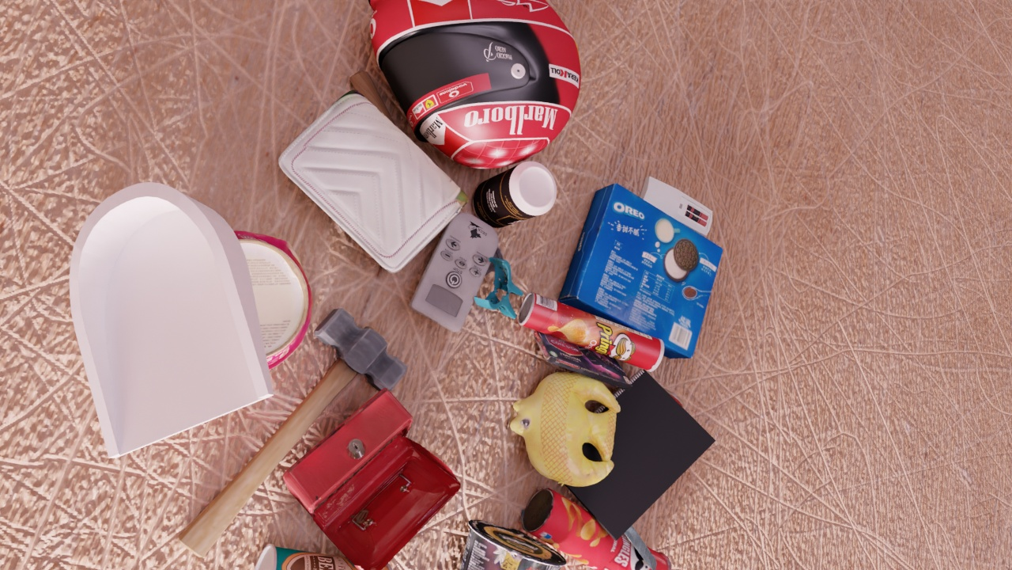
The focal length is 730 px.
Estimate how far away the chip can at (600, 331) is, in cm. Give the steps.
Opposite edges: (520, 307), (663, 357)
Physical size across the view ≈ 22.1 cm
Apparent size = √((663 - 520)² + (357 - 307)²) = 151 px
Distance from the camera = focal length × physical size / apparent size = 730 × 22.1 / 151 = 106.8 cm
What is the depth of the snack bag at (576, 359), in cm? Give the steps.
Opposite edges: (537, 345), (631, 381)
Physical size across the view ≈ 14.8 cm
Apparent size = √((631 - 537)² + (381 - 345)²) = 101 px
Distance from the camera = focal length × physical size / apparent size = 730 × 14.8 / 101 = 107.0 cm
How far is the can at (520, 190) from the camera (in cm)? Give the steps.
Opposite edges: (476, 215), (554, 177)
Physical size across the view ≈ 11.8 cm
Apparent size = √((554 - 476)² + (215 - 177)²) = 87 px
Distance from the camera = focal length × physical size / apparent size = 730 × 11.8 / 87 = 99.0 cm
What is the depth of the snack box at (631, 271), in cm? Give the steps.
Opposite edges: (579, 237), (708, 304)
Physical size across the view ≈ 22.7 cm
Apparent size = √((708 - 579)² + (304 - 237)²) = 145 px
Distance from the camera = focal length × physical size / apparent size = 730 × 22.7 / 145 = 114.3 cm
